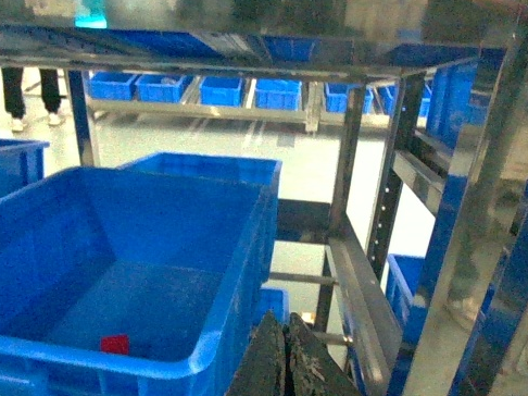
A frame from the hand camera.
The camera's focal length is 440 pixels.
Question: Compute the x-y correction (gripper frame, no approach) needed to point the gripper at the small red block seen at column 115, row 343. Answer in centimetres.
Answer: 15.7 cm left and 30.2 cm down

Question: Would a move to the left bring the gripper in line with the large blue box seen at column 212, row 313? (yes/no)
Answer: yes

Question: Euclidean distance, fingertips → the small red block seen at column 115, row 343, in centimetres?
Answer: 45.0 cm

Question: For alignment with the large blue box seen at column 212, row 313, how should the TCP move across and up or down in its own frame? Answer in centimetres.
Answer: 3.2 cm left and 15.2 cm down

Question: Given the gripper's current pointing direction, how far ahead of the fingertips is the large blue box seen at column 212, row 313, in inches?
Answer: 7.0 in

